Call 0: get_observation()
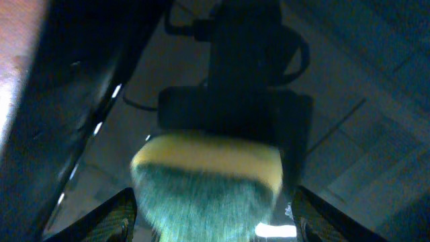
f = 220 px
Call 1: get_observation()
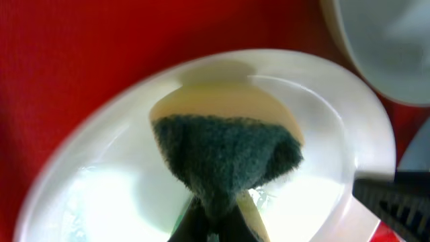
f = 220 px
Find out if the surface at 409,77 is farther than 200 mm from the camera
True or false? false
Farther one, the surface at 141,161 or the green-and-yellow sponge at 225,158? surface at 141,161
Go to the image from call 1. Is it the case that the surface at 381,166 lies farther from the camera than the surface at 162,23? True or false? true
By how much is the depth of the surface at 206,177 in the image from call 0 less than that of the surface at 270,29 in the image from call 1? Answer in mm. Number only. 21
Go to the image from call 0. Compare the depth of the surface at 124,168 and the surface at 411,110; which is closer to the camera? surface at 411,110
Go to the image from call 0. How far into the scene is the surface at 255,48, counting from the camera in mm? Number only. 82
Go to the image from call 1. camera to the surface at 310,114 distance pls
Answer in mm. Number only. 117
